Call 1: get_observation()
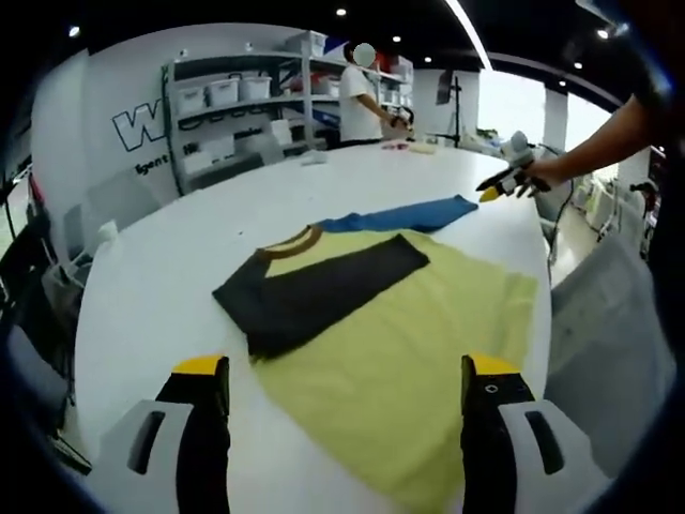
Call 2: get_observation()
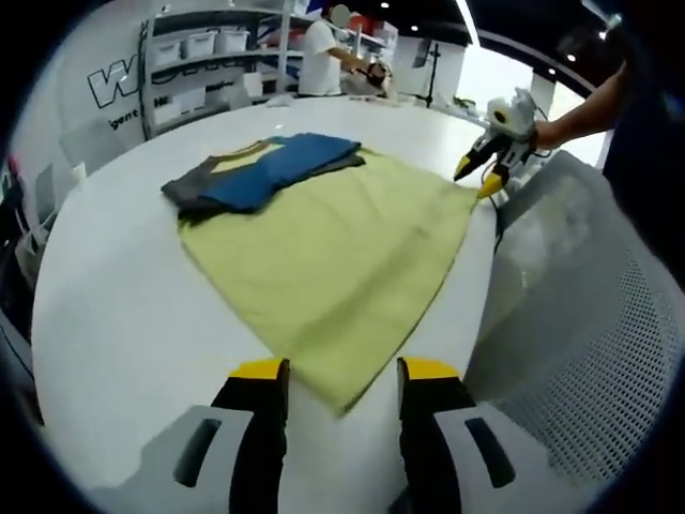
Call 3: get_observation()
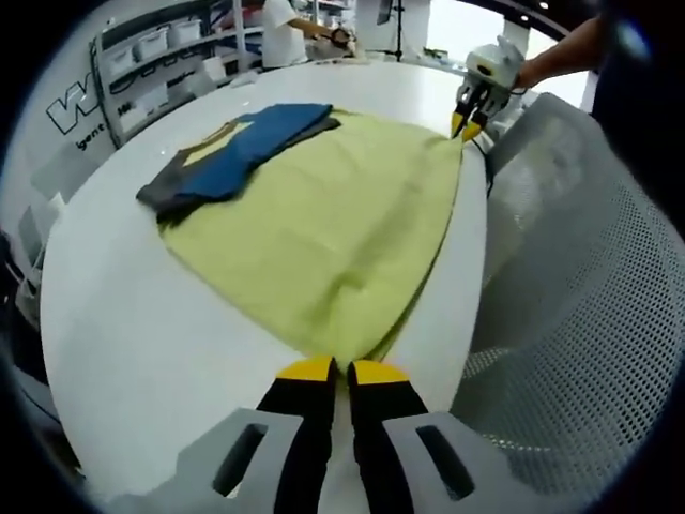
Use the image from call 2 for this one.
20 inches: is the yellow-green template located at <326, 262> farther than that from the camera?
No.

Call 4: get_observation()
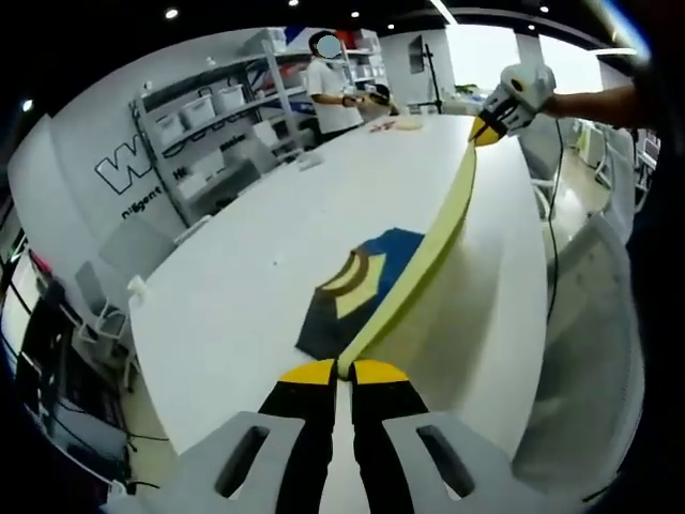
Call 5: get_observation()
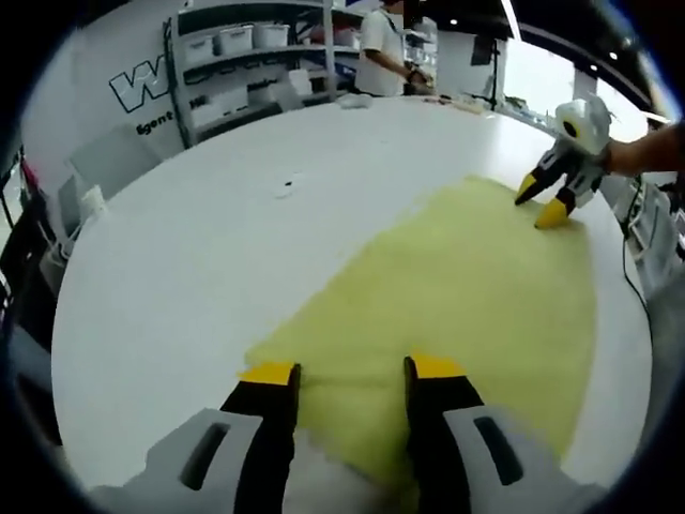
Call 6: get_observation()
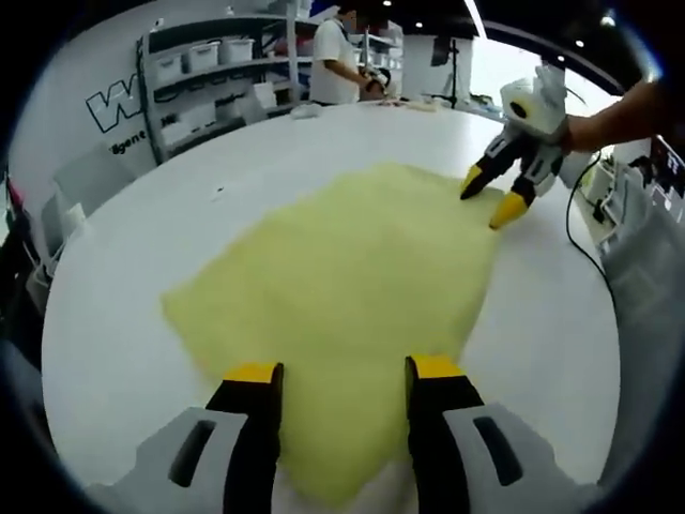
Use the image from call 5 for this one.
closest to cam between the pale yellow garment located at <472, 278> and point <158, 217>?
The pale yellow garment located at <472, 278>.

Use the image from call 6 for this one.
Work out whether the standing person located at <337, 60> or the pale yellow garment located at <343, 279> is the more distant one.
The standing person.

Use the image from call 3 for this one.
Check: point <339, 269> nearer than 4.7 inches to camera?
No.

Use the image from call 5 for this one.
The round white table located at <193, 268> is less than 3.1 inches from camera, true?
No.

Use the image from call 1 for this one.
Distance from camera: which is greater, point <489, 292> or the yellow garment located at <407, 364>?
Point <489, 292>.

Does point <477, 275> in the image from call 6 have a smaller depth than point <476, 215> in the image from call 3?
Yes.

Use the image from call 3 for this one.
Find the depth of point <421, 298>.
Roughly 5.9 inches.

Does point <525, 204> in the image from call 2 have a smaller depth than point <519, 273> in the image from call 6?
No.

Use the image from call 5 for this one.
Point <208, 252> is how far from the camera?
Roughly 7.8 inches.

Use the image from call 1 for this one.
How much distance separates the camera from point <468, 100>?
Roughly 151.5 inches.

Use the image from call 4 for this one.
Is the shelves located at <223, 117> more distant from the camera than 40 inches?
Yes.

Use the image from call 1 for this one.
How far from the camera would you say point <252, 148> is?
Roughly 75.0 inches.

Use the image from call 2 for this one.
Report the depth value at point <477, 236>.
Roughly 9.7 inches.

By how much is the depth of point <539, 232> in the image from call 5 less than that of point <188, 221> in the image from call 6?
2.2 inches.

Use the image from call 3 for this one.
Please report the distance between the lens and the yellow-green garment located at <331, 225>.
Roughly 7.3 inches.

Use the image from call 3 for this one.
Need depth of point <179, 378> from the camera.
Roughly 4.3 inches.

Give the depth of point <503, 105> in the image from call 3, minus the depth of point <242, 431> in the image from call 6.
7.2 inches.

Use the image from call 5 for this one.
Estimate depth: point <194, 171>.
Roughly 14.9 inches.

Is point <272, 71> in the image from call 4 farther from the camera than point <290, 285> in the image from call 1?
Yes.

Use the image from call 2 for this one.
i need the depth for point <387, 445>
Roughly 3.8 inches.

